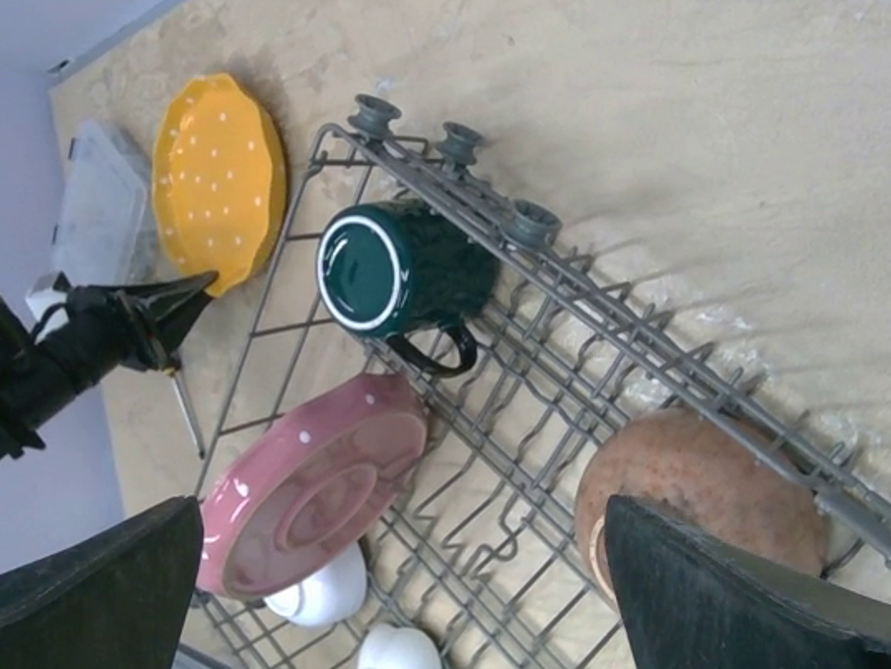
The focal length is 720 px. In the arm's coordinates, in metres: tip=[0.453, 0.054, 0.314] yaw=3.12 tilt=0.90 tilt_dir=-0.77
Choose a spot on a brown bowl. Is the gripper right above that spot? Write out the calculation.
Brown bowl: at (671, 461)
Spot straight below the gripper: (794, 320)
Error right in the picture ~ -0.037 m
Error up in the picture ~ -0.069 m
Picture right, in the arm's axes = (cos(yaw), sin(yaw)) = (cos(3.12), sin(3.12)) = (-1.000, 0.022)
Picture up, in the arm's axes = (-sin(yaw), cos(yaw)) = (-0.022, -1.000)
Move = error right * picture right + error up * picture up = -0.037 * (-1.000, 0.022) + (-0.069) * (-0.022, -1.000) = (0.039, 0.068) m
New position = tip + move = (0.453, 0.054) + (0.039, 0.068) = (0.492, 0.122) m
Length of the move = sqrt(0.039**2 + 0.068**2) = 0.078 m
Lined up (within 0.02 m)? 0.078 >= 0.02, so no
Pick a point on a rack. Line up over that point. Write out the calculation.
Rack: at (481, 580)
Spot straight below the gripper: (794, 320)
Error right in the picture ~ -0.197 m
Error up in the picture ~ -0.220 m
Picture right, in the arm's axes = (cos(yaw), sin(yaw)) = (cos(3.12), sin(3.12)) = (-1.000, 0.022)
Picture up, in the arm's axes = (-sin(yaw), cos(yaw)) = (-0.022, -1.000)
Move = error right * picture right + error up * picture up = -0.197 * (-1.000, 0.022) + (-0.220) * (-0.022, -1.000) = (0.202, 0.216) m
New position = tip + move = (0.453, 0.054) + (0.202, 0.216) = (0.655, 0.270) m
Length of the move = sqrt(0.202**2 + 0.216**2) = 0.296 m
Already lined up (within 0.02 m)? 0.296 >= 0.02, so no
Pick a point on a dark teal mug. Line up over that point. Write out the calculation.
Dark teal mug: at (408, 275)
Spot straight below the gripper: (794, 320)
Error right in the picture ~ -0.181 m
Error up in the picture ~ 0.018 m
Picture right, in the arm's axes = (cos(yaw), sin(yaw)) = (cos(3.12), sin(3.12)) = (-1.000, 0.022)
Picture up, in the arm's axes = (-sin(yaw), cos(yaw)) = (-0.022, -1.000)
Move = error right * picture right + error up * picture up = -0.181 * (-1.000, 0.022) + 0.018 * (-0.022, -1.000) = (0.181, -0.022) m
New position = tip + move = (0.453, 0.054) + (0.181, -0.022) = (0.634, 0.032) m
Length of the move = sqrt(0.181**2 + (-0.022)**2) = 0.182 m
Already lined up (within 0.02 m)? 0.182 >= 0.02, so no
